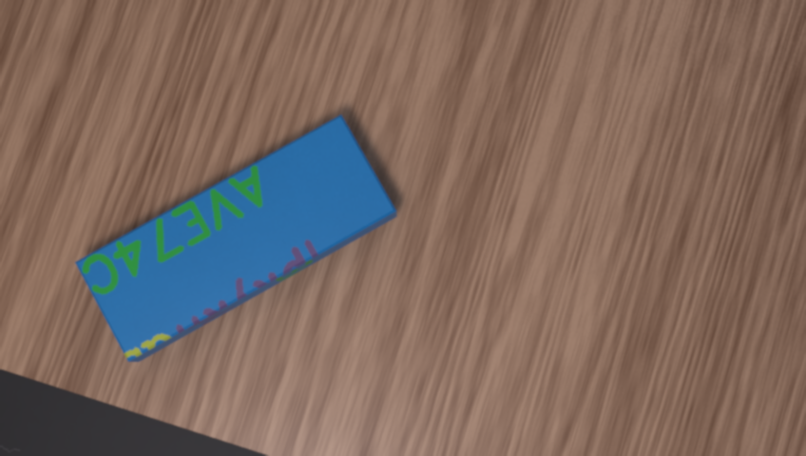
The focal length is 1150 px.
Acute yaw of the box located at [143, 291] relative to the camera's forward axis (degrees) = 60°
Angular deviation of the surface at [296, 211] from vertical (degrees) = 90°
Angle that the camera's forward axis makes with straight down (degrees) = 7°
